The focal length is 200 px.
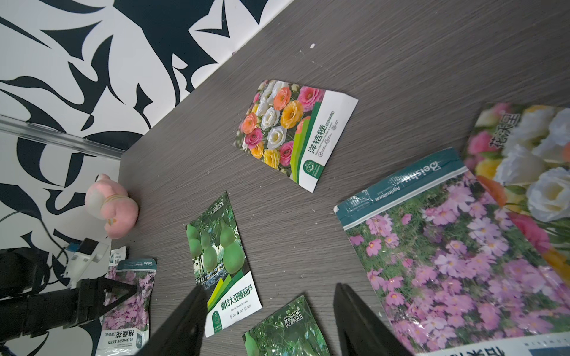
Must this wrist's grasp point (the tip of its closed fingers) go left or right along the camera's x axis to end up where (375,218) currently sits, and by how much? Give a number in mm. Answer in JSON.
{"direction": "right", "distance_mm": 99}

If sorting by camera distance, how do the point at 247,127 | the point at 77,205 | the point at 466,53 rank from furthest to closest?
1. the point at 77,205
2. the point at 247,127
3. the point at 466,53

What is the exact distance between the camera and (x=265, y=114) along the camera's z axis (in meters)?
0.32

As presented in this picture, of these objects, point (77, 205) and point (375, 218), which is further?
point (77, 205)

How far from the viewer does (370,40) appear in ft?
0.78

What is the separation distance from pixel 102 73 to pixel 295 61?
1.508ft

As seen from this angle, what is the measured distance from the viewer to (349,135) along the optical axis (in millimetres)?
233

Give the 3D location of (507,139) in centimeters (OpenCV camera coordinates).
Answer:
(18.1, -2.9, 15.5)

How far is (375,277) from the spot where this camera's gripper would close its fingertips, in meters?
0.14

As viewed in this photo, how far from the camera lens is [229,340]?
0.28 m

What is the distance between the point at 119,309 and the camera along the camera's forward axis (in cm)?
46.4

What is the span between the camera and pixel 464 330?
0.15 metres

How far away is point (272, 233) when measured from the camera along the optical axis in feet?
0.90

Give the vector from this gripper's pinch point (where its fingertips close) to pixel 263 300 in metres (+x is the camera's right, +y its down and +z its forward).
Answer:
(-0.016, 0.098, 0.167)

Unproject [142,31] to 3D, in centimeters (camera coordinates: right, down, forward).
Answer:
(-26.2, -27.2, 39.3)

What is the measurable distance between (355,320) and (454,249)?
0.473 ft

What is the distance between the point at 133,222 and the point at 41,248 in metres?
0.28

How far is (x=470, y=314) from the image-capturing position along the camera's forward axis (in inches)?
5.91

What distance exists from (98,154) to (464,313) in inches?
36.50

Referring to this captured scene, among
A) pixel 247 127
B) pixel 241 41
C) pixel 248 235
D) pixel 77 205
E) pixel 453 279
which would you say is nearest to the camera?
pixel 453 279

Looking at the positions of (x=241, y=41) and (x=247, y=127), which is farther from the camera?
(x=241, y=41)

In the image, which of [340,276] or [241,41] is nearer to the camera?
[340,276]

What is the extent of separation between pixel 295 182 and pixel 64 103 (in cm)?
65.8

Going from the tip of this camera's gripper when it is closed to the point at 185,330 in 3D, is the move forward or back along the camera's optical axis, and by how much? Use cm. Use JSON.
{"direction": "back", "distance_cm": 3.0}

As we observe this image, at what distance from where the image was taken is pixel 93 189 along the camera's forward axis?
52.6cm

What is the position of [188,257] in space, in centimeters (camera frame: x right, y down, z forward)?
(-16.5, 13.8, 37.9)

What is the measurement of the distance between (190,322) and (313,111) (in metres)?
0.25
